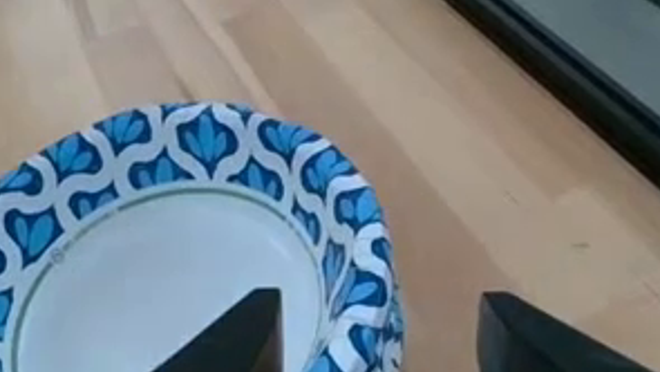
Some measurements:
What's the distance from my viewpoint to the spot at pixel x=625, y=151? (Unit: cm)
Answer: 39 centimetres.
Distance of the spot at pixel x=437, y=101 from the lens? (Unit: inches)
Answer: 17 inches.
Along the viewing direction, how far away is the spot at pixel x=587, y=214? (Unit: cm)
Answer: 37 centimetres.
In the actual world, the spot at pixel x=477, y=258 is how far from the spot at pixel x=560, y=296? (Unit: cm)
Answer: 4 centimetres.
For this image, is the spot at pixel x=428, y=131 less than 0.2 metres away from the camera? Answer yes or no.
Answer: No.
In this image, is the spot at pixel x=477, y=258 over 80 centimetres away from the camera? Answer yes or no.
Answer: No.
